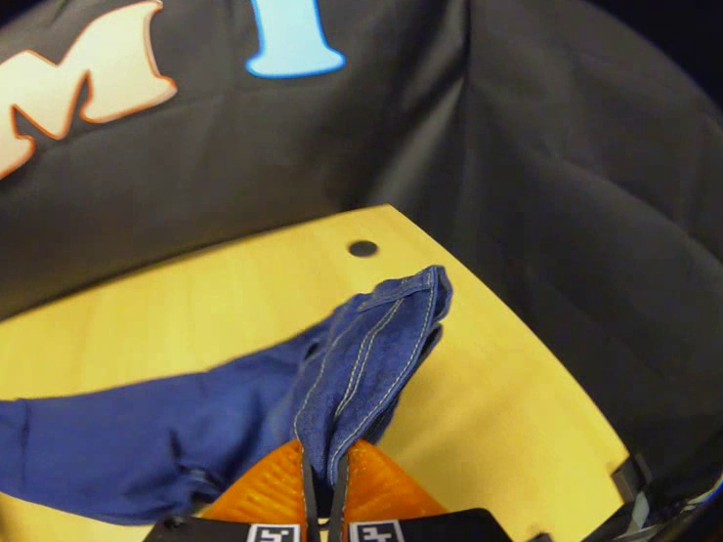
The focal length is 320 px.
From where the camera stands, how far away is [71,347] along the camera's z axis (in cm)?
23.9

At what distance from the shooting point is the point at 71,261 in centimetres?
25.6

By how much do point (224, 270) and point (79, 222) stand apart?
200mm

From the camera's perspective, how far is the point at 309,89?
11.74 inches

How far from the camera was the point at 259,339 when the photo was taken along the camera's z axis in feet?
0.924

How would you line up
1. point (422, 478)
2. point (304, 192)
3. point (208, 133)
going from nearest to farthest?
point (422, 478) < point (208, 133) < point (304, 192)

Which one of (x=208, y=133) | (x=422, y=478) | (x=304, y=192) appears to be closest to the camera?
(x=422, y=478)

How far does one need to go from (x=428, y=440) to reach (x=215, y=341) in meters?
0.224

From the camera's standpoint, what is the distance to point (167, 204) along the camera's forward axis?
11.59 inches

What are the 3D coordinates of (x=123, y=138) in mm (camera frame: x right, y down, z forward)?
(-229, -165, 220)

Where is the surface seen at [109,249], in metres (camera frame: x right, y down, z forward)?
(-0.293, -0.040, 0.281)

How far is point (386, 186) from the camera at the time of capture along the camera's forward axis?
1.499 ft

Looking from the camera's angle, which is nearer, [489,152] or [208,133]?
[208,133]

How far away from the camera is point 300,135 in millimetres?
334

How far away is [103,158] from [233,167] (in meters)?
0.151

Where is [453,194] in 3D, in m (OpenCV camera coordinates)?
(0.158, -0.149, 0.503)

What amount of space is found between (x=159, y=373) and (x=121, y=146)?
267 mm

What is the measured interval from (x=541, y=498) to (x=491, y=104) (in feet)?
1.823

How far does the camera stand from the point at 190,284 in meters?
0.339

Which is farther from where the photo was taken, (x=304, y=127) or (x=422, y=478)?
(x=304, y=127)

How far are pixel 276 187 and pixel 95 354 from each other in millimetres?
313

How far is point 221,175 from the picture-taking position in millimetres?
312

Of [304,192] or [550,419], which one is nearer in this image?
[550,419]
